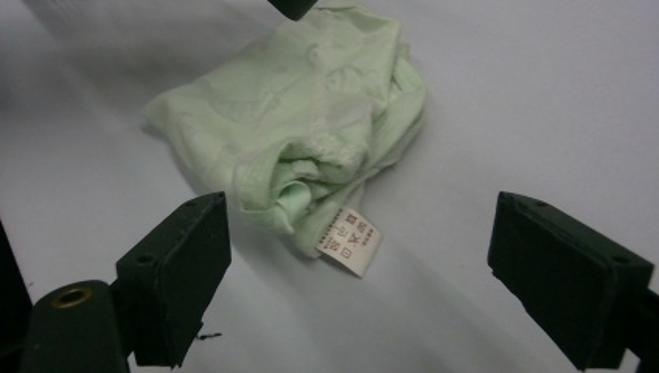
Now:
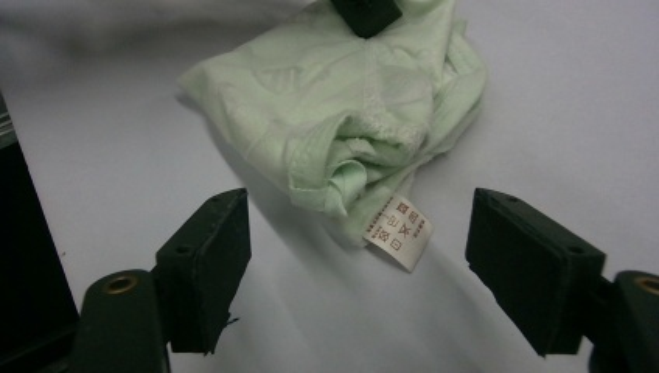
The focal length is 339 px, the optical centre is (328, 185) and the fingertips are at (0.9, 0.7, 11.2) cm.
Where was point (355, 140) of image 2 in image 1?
[299, 163]
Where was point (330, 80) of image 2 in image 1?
[280, 107]
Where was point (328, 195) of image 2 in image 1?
[275, 214]
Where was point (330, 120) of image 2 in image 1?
[272, 147]
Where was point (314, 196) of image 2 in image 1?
[263, 217]
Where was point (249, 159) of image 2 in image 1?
[207, 183]
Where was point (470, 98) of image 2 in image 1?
[410, 115]
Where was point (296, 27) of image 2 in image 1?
[250, 58]
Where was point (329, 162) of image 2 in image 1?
[274, 185]
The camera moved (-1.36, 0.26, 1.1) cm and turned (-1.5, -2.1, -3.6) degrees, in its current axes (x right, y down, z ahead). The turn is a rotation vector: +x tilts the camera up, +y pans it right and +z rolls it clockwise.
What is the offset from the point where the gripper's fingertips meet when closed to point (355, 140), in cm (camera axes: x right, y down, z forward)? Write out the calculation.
Same point in image 1: (299, 163)
Lens distortion: small
With the camera's turn undone = (299, 163) rotated by (1.5, 2.1, 3.6) degrees = (313, 153)
Parallax in x = 313 - 355 = -42 px
Pixels from centre = 313 - 328 = -15 px
Depth = (focal length * move right - pixels from centre * move ahead) / parallax = (339 * (-1.36) - (-15) * 1.1) / (-42) = (-461.04 - (-16.5)) / (-42) = -444.54 / (-42) = 10.6 cm
Right of the camera = (x - centre x) * depth / focal length = (355 - 328) * 10.6 / 339 = 0.8 cm
Down from the camera = (y - centre y) * depth / focal length = (140 - 185) * 10.6 / 339 = -1.4 cm
Offset = (right, down, depth) - fingertips = (0.8, -1.4, 10.6) - (0.9, 0.7, 11.2) = (-0.1, -2.1, -0.6) cm
Is that point where the fingertips would close? no
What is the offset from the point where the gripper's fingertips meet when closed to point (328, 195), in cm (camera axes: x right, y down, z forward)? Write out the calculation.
Same point in image 1: (275, 214)
Lens distortion: small
With the camera's turn undone = (275, 214) rotated by (1.5, 2.1, 3.6) degrees = (286, 202)
Parallax in x = 286 - 328 = -42 px
Pixels from centre = 286 - 328 = -42 px
Depth = (focal length * move right - pixels from centre * move ahead) / parallax = (339 * (-1.36) - (-42) * 1.1) / (-42) = (-461.04 - (-46.2)) / (-42) = -414.84 / (-42) = 9.9 cm
Right of the camera = (x - centre x) * depth / focal length = (328 - 328) * 9.9 / 339 = 0.0 cm
Down from the camera = (y - centre y) * depth / focal length = (195 - 185) * 9.9 / 339 = 0.3 cm
Offset = (right, down, depth) - fingertips = (0.0, 0.3, 9.9) - (0.9, 0.7, 11.2) = (-0.9, -0.4, -1.3) cm
Is that point where the fingertips would close? yes
